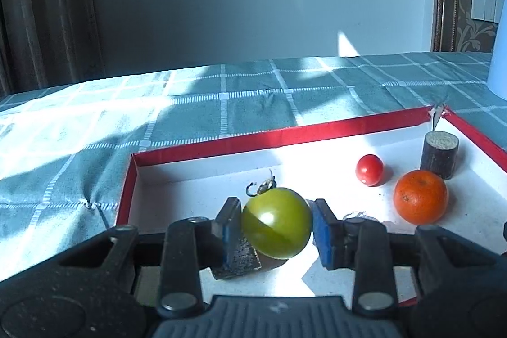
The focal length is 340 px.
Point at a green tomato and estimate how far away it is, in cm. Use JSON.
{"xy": [277, 222], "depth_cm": 14.1}
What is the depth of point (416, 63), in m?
0.60
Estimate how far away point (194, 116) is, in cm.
41.5
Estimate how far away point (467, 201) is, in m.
0.25
